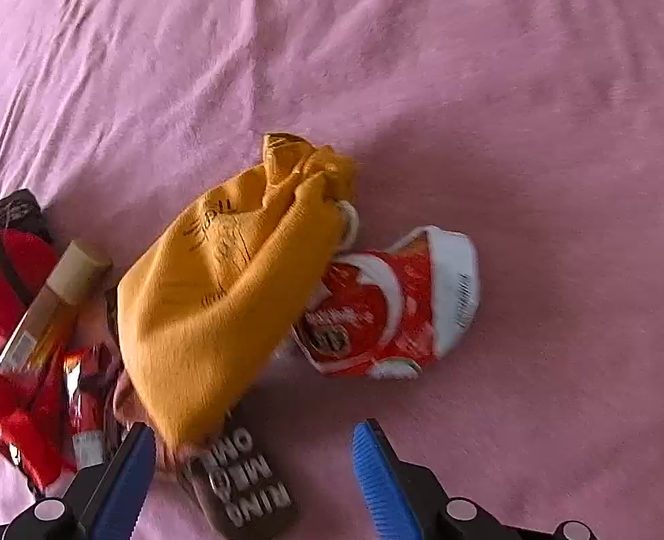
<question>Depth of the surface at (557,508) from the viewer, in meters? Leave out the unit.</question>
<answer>0.152</answer>
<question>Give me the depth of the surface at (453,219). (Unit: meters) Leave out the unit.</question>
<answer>0.194</answer>
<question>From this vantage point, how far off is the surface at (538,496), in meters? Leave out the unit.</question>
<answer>0.156</answer>
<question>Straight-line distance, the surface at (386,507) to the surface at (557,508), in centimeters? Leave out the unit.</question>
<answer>12.5</answer>
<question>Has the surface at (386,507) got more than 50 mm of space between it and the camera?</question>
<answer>yep</answer>
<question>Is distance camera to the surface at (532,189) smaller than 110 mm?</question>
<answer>nope</answer>
